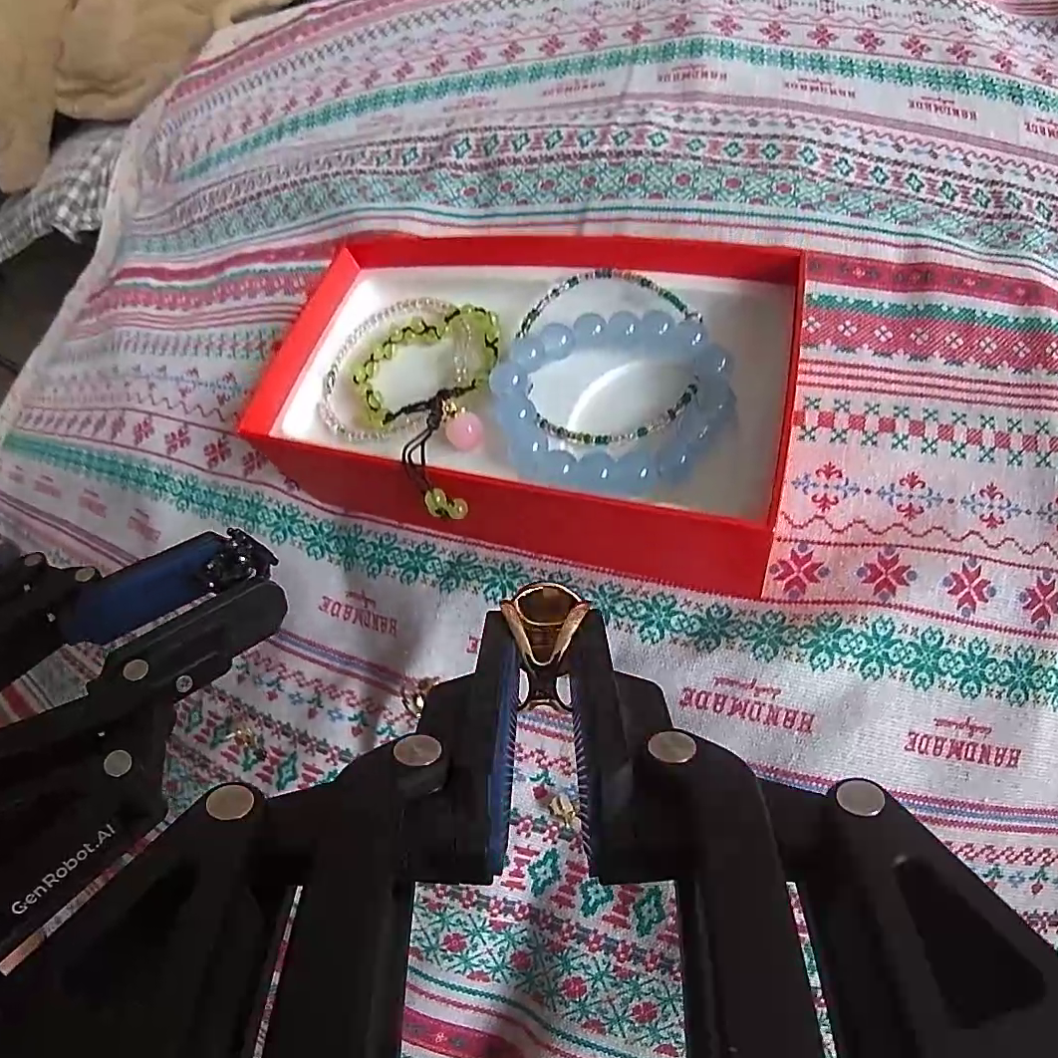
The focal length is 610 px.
**Question:** is the red jewelry box thinner than 3 inches across
1) No
2) Yes
**Answer:** 1)

